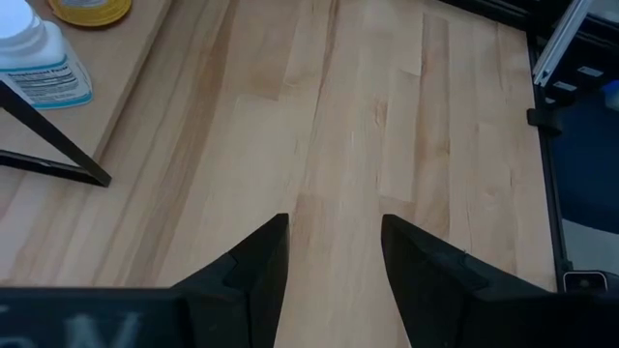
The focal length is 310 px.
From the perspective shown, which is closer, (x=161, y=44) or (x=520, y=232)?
(x=161, y=44)

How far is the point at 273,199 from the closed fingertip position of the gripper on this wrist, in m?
0.23

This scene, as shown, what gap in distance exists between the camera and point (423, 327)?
0.08 m

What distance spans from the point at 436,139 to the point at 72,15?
413mm

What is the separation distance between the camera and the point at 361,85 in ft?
1.35

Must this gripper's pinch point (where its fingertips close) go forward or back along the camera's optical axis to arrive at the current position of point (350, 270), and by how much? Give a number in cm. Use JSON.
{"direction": "forward", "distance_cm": 21.9}

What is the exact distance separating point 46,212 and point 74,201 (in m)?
0.02

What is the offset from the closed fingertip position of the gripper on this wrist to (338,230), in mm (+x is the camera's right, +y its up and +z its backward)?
(19, -39, -230)

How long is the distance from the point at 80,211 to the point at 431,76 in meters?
0.45

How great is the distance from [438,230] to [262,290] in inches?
13.50

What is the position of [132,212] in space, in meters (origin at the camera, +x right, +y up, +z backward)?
(-0.172, -0.034, -0.298)

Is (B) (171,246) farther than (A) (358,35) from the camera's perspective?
No

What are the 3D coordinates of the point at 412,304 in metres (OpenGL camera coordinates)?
(0.027, -0.034, -0.083)

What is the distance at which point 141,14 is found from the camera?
0.32 metres

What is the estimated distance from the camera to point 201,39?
0.38 m

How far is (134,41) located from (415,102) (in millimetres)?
339

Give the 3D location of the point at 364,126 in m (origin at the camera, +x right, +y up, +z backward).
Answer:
(0.066, 0.064, -0.392)

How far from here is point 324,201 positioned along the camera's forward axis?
1.138 feet

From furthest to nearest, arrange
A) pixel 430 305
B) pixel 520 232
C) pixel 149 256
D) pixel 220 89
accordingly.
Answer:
pixel 520 232
pixel 220 89
pixel 149 256
pixel 430 305

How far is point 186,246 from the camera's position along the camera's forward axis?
29.9 cm

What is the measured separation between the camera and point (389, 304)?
0.33 metres

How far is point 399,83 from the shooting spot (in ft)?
1.41

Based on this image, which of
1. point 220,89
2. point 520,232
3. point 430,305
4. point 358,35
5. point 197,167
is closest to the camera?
point 430,305

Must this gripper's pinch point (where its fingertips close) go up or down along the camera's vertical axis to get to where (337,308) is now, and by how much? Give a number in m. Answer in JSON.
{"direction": "down", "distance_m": 0.113}

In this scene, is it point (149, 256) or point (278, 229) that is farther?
point (149, 256)

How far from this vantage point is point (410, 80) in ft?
1.43

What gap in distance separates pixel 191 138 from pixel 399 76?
0.941ft
